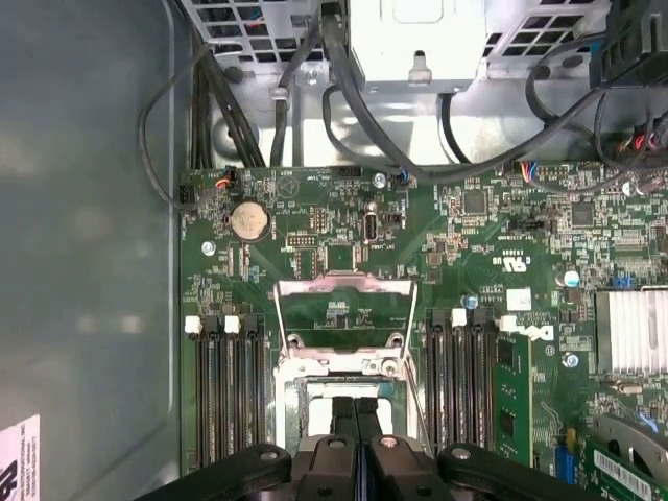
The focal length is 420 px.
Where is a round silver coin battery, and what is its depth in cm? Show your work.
Pixel: (248, 220)
Opposite edges: (235, 205), (265, 235)
Size in the image = √((265 − 235)² + (235 − 205)²) = 42 px
Real size ≈ 2.3 cm
Distance = focal length × real size ÷ size in the image = 420 × 2.3 ÷ 42 = 23.0 cm
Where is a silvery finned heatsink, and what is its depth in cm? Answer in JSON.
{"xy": [631, 329], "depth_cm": 20.8}
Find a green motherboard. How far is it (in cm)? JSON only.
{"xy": [344, 209], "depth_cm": 22.7}
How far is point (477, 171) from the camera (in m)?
0.217
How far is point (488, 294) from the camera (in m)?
0.223
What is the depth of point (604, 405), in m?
0.218
